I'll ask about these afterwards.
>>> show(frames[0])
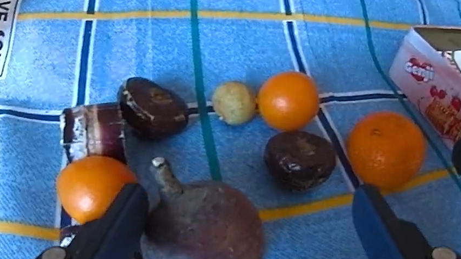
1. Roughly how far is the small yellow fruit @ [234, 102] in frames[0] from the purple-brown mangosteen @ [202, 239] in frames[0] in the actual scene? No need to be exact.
10 centimetres.
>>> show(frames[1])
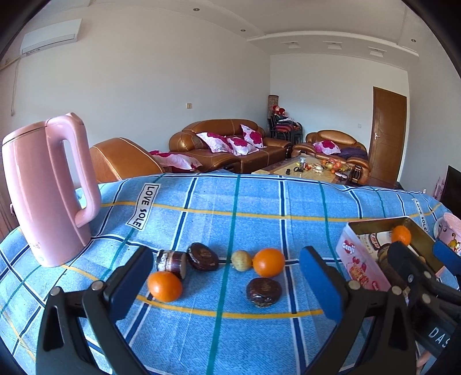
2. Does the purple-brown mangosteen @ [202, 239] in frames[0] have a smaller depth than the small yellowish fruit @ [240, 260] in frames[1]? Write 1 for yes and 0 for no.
1
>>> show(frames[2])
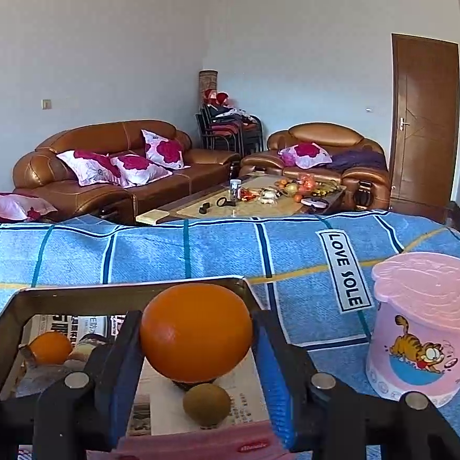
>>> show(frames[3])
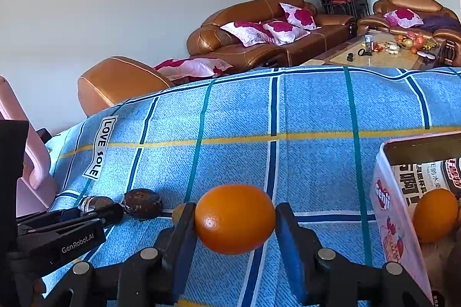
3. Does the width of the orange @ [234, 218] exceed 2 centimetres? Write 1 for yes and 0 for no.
1
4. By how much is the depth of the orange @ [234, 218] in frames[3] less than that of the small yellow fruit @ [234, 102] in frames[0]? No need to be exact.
9 centimetres.
